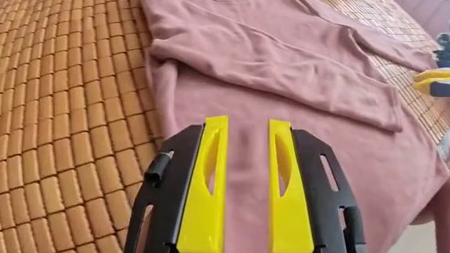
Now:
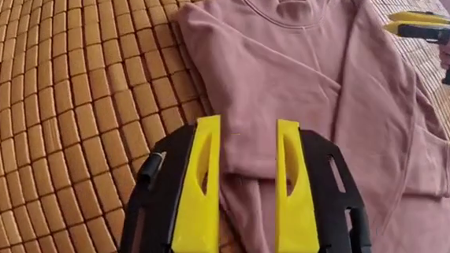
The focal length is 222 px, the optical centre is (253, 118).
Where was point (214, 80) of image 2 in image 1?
[150, 21]
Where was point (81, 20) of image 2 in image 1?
[72, 0]
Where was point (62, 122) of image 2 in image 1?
[46, 47]
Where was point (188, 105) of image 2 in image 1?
[130, 37]
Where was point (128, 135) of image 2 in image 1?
[86, 52]
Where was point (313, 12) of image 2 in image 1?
out of view
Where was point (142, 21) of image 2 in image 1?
out of view
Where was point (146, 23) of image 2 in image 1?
[114, 0]
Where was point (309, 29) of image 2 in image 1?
[235, 2]
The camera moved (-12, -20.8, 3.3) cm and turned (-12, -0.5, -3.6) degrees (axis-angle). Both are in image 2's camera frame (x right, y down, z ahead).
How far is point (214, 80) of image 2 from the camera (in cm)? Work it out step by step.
In image 1: (150, 21)
Lens distortion: too large to triangulate
Estimated depth ~ 27.6 cm
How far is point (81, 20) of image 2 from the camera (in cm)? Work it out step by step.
In image 1: (72, 0)
Lens distortion: too large to triangulate
Estimated depth ~ 26.0 cm
